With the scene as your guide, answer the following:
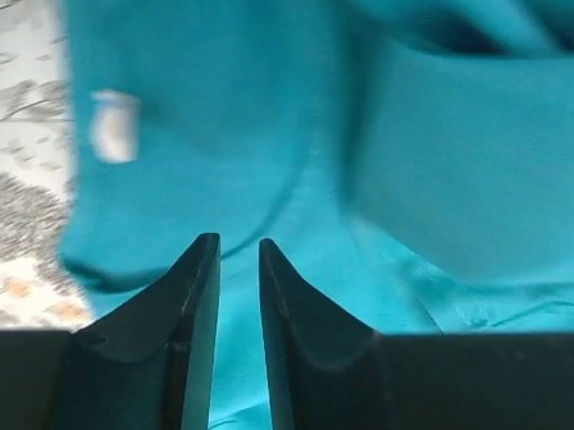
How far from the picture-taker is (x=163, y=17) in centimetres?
14.3

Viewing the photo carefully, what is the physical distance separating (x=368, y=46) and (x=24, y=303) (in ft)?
0.70

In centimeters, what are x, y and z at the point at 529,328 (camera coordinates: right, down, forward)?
(9.4, 4.4, 20.7)

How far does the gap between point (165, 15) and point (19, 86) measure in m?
0.06

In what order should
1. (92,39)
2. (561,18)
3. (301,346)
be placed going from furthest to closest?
(92,39) → (561,18) → (301,346)

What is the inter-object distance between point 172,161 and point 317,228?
0.193 ft

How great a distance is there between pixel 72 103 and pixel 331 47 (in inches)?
3.55

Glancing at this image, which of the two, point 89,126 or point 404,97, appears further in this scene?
point 89,126

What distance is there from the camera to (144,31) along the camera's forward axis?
146 mm

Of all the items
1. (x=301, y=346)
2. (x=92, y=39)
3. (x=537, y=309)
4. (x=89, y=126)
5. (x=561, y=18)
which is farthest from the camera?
(x=537, y=309)

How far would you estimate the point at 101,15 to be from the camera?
14.4 cm

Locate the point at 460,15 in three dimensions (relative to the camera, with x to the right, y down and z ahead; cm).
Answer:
(4.3, -5.0, 12.7)

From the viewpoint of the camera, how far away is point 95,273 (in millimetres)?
223

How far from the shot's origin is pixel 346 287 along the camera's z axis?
0.687 ft

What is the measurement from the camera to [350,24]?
13.9cm

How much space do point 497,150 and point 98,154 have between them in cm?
13.2

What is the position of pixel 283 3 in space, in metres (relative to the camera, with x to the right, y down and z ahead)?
(-0.001, -0.059, 0.137)

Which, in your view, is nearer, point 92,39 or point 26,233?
point 92,39

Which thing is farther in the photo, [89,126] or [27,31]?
[89,126]

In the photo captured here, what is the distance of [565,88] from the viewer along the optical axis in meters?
0.13

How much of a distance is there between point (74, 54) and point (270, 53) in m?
0.06

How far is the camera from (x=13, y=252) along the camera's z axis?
0.23 m

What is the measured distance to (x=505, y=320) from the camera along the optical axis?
0.21 metres
